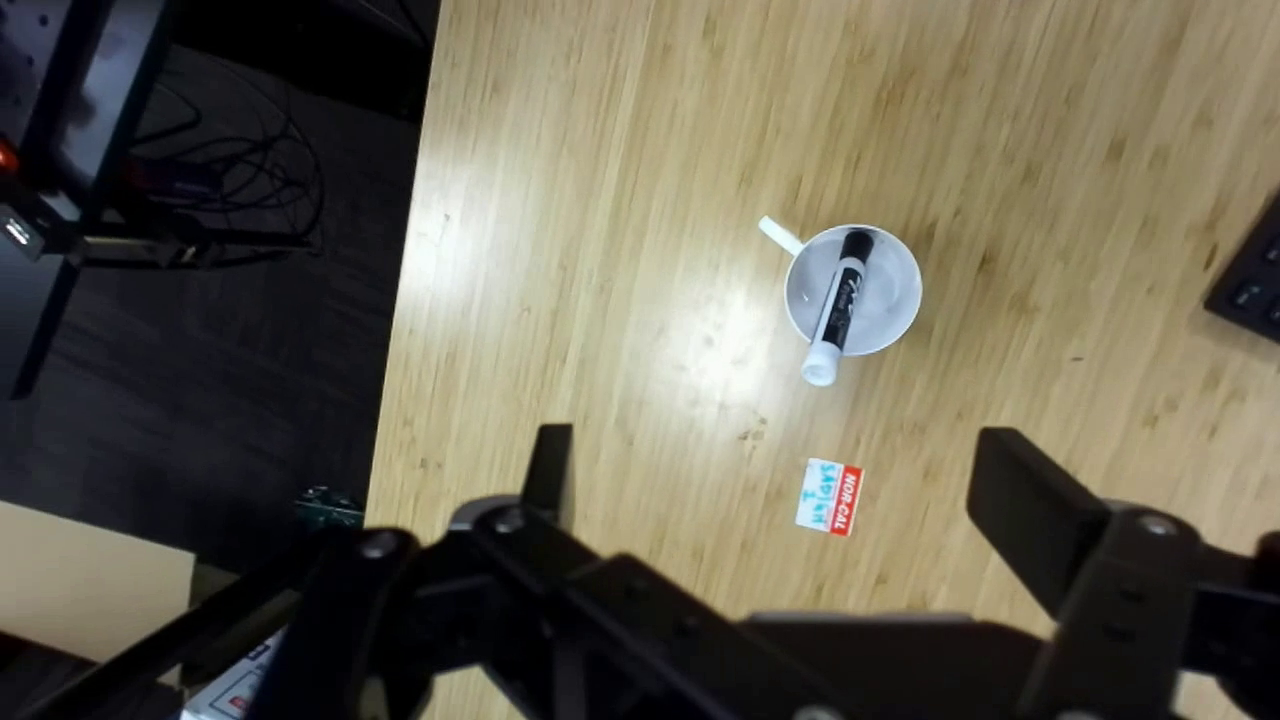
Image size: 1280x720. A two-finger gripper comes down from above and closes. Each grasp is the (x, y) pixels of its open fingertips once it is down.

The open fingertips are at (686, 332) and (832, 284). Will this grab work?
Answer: No

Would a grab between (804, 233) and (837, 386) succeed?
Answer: Yes

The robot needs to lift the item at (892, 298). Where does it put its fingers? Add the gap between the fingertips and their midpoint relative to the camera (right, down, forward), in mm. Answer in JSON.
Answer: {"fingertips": [[776, 313], [931, 262]], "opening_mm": 88, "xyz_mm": [118, -42, 411]}

